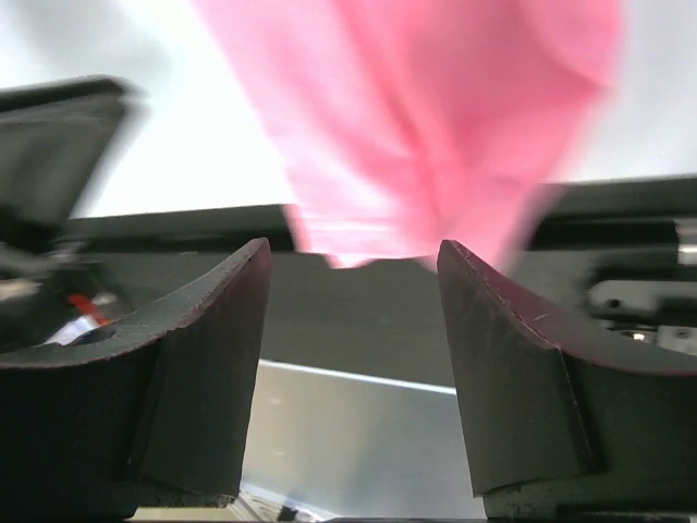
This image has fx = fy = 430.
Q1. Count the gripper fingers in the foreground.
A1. There are two gripper fingers.

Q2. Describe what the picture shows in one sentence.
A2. A pink cloth lies over a white surface and hangs past its dark edge, with two black gripper fingers in the foreground.

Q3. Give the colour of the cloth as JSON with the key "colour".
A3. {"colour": "pink"}

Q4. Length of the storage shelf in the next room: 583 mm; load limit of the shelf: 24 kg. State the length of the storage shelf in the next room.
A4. 583 mm

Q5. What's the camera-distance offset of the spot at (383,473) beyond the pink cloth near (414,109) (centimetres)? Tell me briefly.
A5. The spot at (383,473) is 20.9 cm farther back.

